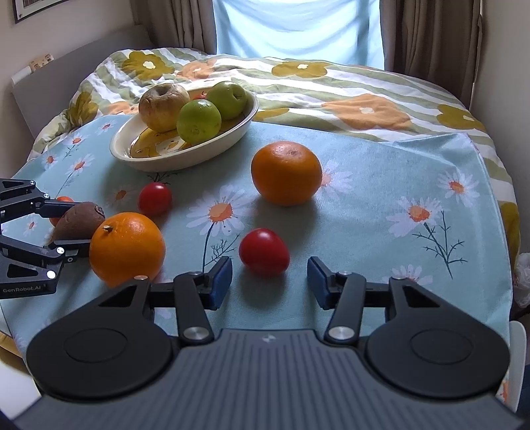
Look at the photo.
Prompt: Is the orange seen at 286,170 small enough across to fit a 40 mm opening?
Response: No.

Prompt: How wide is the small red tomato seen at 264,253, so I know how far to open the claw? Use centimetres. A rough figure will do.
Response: About 3 cm.

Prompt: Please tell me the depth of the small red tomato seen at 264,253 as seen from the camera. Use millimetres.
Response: About 137 mm.

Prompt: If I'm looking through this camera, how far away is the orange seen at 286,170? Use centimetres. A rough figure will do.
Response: About 18 cm.

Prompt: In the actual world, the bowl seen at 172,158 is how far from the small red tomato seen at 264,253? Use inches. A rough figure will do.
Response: About 6 in.

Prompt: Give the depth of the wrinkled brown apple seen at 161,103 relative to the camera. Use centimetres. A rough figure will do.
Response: About 27 cm.

